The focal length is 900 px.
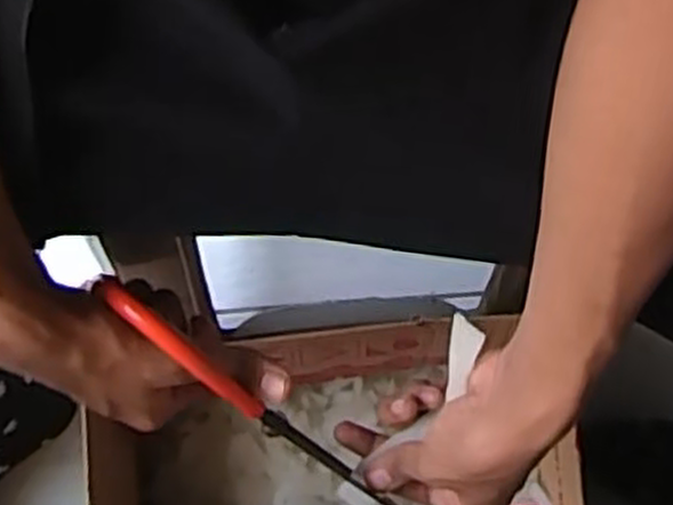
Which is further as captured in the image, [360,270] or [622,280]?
[360,270]

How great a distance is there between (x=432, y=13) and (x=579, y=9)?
0.159 feet

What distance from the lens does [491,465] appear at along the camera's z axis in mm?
394

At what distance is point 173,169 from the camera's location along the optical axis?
1.201 feet

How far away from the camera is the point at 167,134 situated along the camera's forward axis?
13.86 inches

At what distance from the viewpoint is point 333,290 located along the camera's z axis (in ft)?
2.80

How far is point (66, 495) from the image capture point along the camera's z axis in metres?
0.81

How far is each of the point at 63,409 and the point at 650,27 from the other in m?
0.64

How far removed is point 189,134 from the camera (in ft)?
1.15

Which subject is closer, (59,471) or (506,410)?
(506,410)

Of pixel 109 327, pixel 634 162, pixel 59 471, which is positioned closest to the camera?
pixel 634 162

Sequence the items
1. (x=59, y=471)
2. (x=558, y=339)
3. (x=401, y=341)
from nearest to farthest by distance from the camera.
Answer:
1. (x=558, y=339)
2. (x=401, y=341)
3. (x=59, y=471)

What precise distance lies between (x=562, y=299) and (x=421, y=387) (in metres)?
0.13

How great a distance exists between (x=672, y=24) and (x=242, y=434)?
46.9 centimetres

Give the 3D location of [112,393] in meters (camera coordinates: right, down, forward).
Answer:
(-0.101, 0.064, 0.411)

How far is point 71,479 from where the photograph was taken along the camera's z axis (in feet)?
2.69

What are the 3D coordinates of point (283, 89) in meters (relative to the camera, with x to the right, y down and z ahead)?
(-0.018, -0.058, 0.320)

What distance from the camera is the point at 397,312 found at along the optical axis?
23.42 inches

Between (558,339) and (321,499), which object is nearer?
(558,339)

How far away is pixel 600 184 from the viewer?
11.92 inches

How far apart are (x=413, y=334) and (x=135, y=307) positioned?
24.4 cm

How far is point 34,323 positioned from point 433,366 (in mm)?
376

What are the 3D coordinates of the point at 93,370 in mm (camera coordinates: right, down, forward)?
(-105, 51, 392)
